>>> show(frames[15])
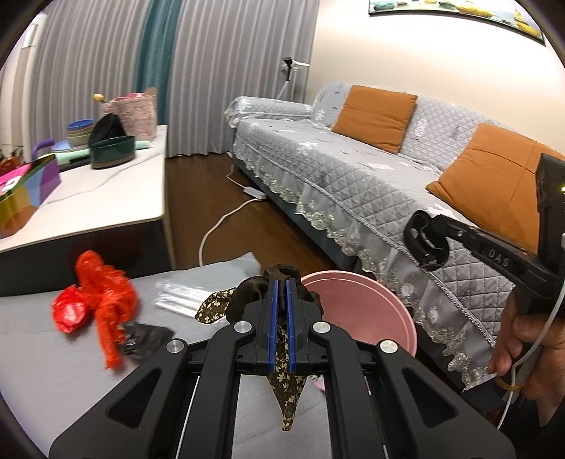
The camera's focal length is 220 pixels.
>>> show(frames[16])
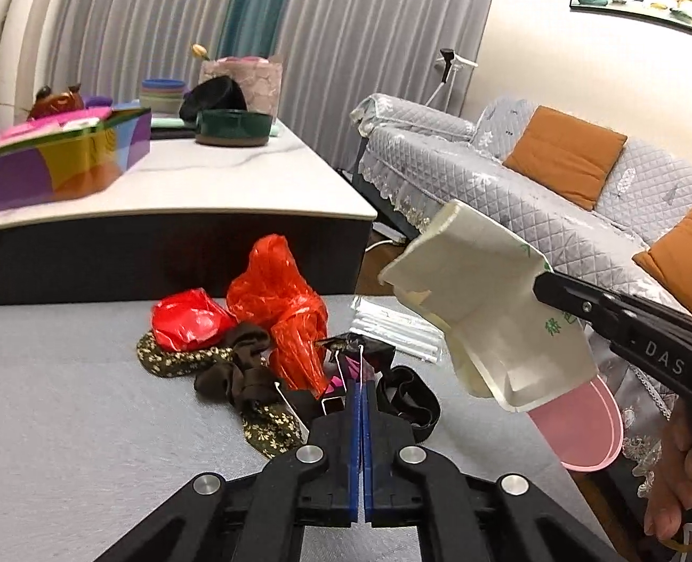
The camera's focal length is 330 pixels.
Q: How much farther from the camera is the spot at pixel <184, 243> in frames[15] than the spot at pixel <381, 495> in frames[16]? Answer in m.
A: 0.789 m
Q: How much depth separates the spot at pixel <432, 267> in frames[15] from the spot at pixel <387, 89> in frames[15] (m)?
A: 0.901 m
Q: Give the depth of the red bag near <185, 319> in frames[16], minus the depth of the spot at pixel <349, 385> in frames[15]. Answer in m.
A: 0.205 m
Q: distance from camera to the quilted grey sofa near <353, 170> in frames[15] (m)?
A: 0.633 m
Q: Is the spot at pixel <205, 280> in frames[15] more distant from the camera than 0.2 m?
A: yes
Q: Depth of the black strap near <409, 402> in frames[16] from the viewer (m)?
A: 0.231 m
